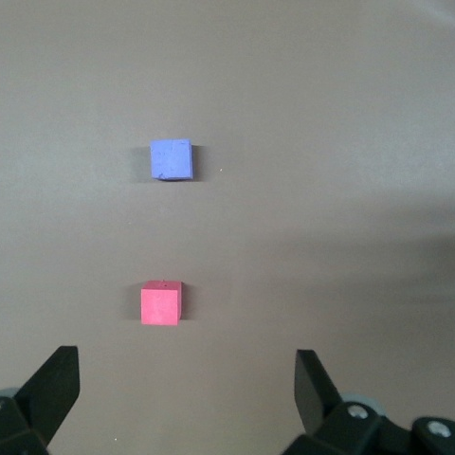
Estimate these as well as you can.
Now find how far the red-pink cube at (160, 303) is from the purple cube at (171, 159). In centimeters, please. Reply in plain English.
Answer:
The estimated distance from the red-pink cube at (160, 303) to the purple cube at (171, 159) is 23.0 cm.
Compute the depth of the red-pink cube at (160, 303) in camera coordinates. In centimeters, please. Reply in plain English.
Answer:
The distance between the lens and the red-pink cube at (160, 303) is 59.4 cm.
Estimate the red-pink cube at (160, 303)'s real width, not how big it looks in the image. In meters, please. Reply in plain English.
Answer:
The red-pink cube at (160, 303) has a width of 0.066 m.
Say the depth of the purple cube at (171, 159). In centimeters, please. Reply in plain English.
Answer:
The estimated depth of the purple cube at (171, 159) from the camera is 57.2 cm.
